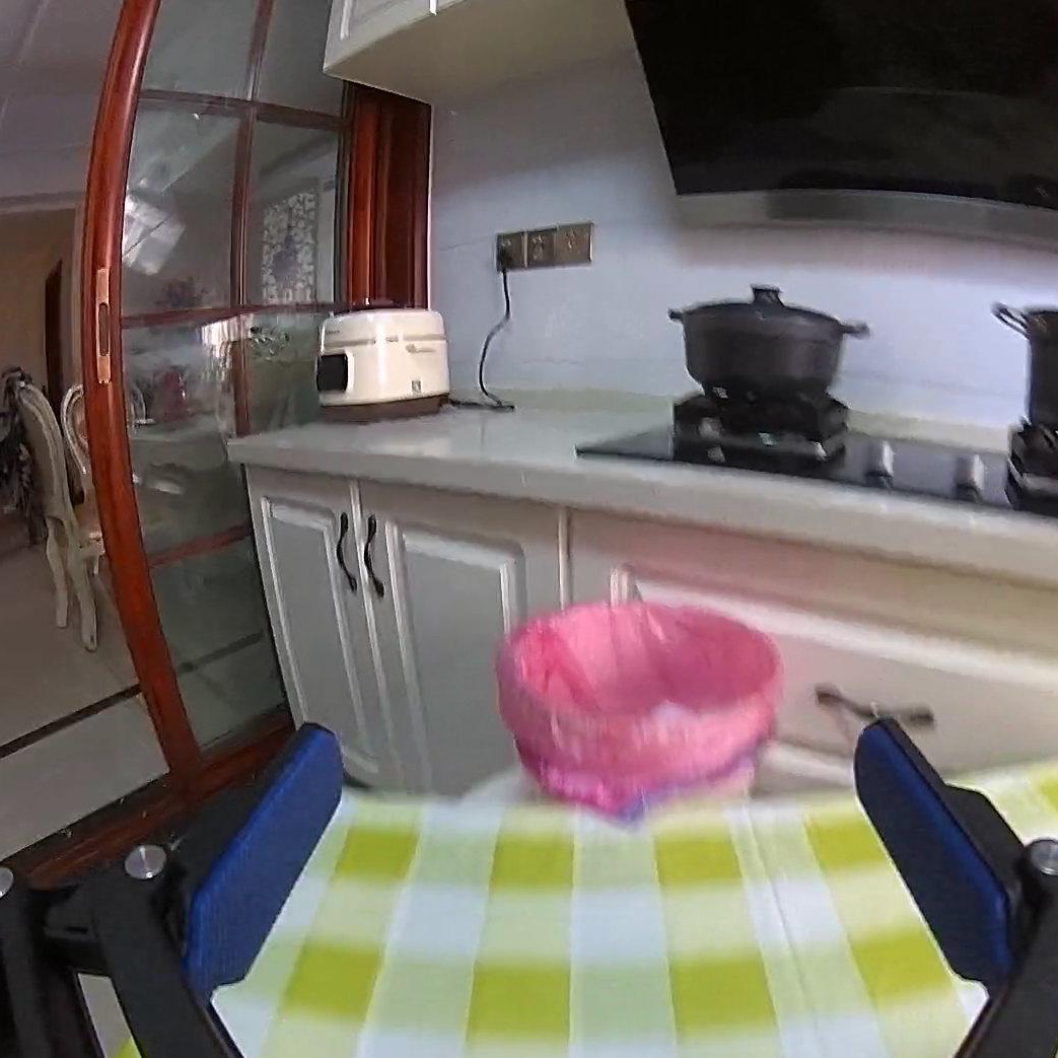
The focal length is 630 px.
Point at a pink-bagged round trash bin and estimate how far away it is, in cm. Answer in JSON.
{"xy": [639, 699], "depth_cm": 66.7}
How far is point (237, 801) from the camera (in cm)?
8.0
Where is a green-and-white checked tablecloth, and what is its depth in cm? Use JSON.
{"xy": [603, 951], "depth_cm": 32.1}
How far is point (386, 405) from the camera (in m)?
1.156
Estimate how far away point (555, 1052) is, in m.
0.252
